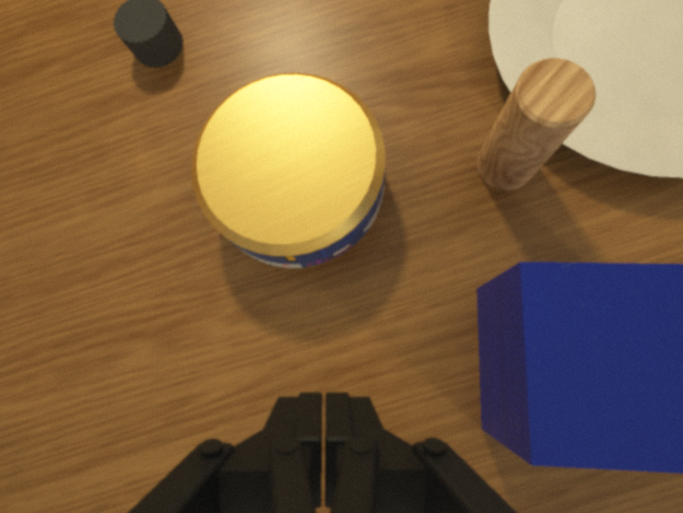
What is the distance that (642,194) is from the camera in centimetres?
20.5

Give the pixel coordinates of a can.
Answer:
(291,170)

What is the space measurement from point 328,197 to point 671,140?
15.8 cm

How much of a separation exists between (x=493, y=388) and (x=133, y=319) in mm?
167

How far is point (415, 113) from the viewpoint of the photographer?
222 millimetres

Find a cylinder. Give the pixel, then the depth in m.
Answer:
(536, 121), 0.152 m

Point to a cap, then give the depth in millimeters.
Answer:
[149,31], 221 millimeters

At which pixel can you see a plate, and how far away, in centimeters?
[629, 56], 21.6 centimeters

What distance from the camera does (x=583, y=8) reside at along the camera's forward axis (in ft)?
0.733

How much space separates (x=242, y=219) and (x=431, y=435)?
0.406 feet

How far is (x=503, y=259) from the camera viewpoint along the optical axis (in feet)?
0.667

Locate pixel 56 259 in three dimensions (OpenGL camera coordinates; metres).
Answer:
(-0.145, -0.002, -0.220)

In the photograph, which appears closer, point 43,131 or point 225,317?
point 225,317

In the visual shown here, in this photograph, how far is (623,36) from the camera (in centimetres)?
21.8

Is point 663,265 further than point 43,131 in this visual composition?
No

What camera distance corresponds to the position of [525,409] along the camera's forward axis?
13.4 cm

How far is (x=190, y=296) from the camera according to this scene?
0.690 ft

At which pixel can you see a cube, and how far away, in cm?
(609, 365), 13.3 cm

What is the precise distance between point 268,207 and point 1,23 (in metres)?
0.218

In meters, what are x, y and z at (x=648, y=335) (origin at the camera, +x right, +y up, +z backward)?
(0.094, -0.024, -0.134)

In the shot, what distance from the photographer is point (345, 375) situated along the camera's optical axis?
0.197 metres
